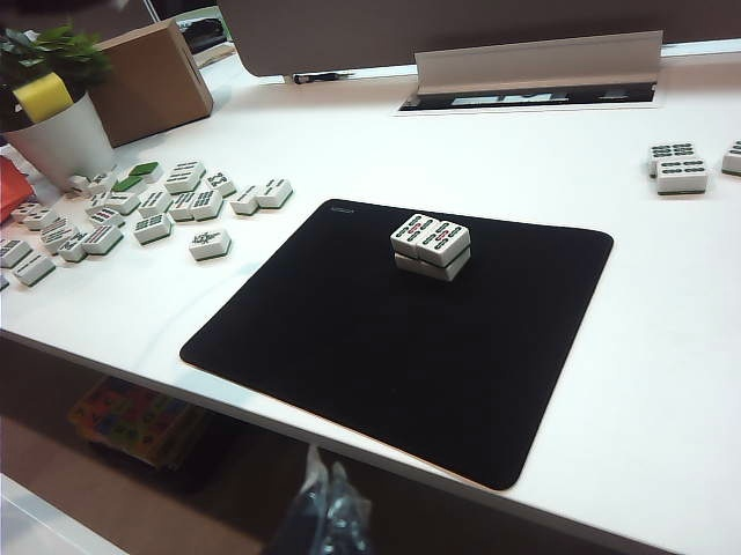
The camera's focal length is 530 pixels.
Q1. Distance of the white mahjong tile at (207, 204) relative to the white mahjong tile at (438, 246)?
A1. 392 millimeters.

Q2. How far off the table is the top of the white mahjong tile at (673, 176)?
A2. 23 millimeters.

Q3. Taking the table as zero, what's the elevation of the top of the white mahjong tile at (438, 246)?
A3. 46 millimeters.

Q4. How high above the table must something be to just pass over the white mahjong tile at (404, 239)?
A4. 46 millimeters.

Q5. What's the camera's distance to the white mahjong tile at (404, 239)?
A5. 525 millimeters.

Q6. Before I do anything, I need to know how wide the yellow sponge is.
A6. 73 millimeters.

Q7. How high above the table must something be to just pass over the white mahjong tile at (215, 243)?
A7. 23 millimeters.

